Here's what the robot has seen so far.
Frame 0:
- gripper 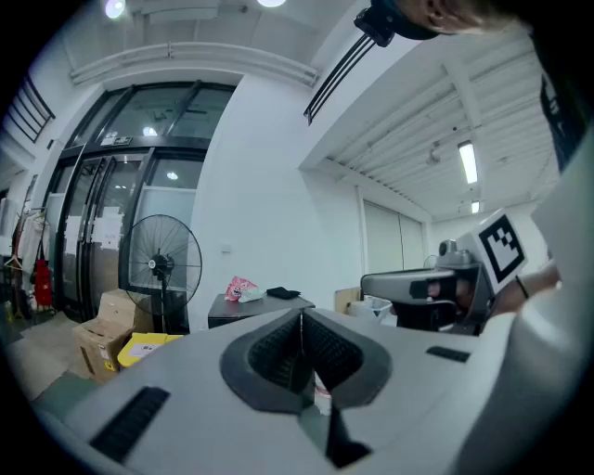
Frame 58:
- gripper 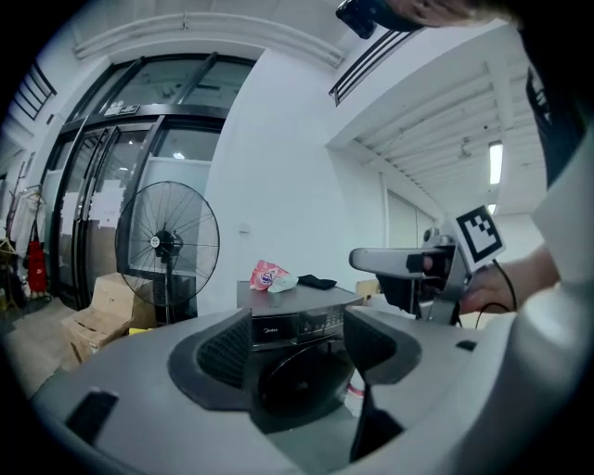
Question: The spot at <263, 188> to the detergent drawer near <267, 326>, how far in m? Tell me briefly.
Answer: Roughly 1.12m.

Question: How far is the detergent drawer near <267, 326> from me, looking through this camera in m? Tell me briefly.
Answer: I'd say 0.41m.

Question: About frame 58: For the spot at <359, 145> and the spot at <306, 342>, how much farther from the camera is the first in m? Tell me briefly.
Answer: Around 1.26m, I think.

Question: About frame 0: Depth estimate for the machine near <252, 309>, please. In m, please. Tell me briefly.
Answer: About 0.71m.

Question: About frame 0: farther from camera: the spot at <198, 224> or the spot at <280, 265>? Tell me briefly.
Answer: The spot at <280, 265> is more distant.

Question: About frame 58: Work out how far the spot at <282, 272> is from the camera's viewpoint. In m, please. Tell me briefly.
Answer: Roughly 0.77m from the viewpoint.

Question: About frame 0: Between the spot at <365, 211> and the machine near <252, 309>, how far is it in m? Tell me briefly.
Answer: It comes to 2.48m.

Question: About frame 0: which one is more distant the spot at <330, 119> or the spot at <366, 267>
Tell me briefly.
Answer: The spot at <366, 267> is deeper.

